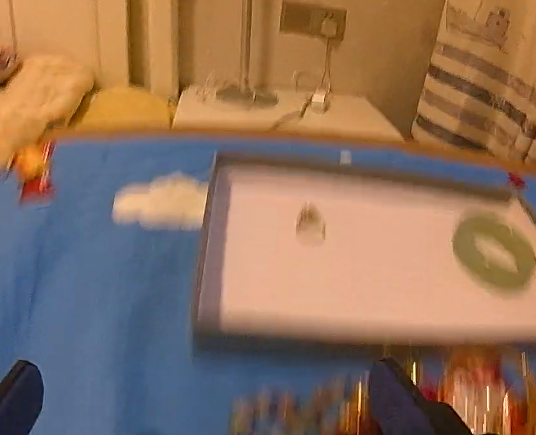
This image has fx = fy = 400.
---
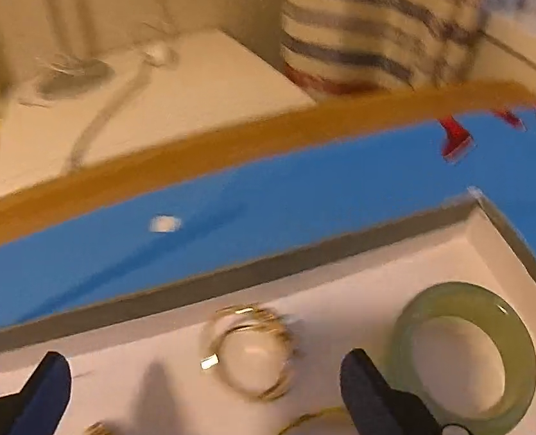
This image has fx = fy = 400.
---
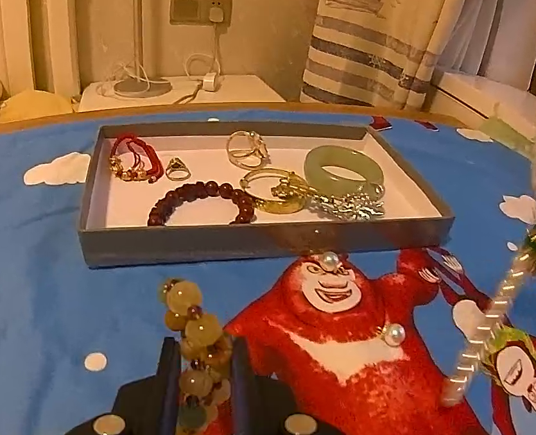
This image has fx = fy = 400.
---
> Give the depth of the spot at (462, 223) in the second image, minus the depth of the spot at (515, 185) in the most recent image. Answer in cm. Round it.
-26 cm
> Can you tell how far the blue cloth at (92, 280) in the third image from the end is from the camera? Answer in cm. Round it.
Approximately 22 cm
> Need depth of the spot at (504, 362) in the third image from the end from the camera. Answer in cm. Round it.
Approximately 20 cm
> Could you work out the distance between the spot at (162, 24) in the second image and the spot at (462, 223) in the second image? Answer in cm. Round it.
Approximately 81 cm
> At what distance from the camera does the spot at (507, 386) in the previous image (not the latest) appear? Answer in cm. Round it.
Approximately 15 cm
